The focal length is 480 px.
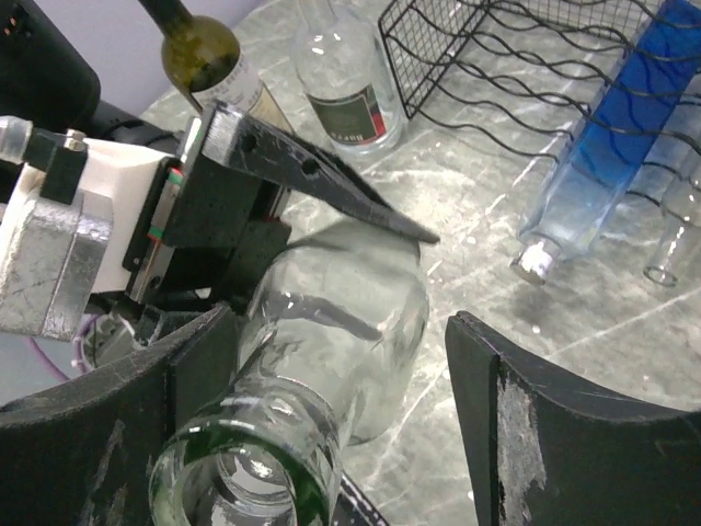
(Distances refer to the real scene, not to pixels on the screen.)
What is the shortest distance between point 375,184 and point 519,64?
0.227 meters

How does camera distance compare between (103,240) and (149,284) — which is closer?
(103,240)

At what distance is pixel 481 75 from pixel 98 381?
0.581m

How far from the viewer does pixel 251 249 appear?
9.62 inches

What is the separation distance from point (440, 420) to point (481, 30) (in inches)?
18.74

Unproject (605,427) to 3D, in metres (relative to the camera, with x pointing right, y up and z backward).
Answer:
(0.028, -0.018, -0.051)

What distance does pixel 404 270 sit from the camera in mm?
199

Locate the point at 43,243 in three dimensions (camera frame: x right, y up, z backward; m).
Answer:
(-0.088, 0.005, -0.137)

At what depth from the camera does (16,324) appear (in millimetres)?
140

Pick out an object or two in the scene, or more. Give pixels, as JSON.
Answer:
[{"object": "labelled clear bottle", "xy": [347, 89]}]

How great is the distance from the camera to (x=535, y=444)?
0.073 metres

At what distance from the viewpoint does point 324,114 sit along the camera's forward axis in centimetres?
50.4

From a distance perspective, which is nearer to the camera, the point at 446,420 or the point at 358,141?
the point at 446,420

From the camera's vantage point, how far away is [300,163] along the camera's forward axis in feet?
0.670

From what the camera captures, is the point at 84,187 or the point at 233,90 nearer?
the point at 84,187

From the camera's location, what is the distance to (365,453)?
452mm

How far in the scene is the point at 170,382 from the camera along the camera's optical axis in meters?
0.100

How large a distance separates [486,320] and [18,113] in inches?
15.69
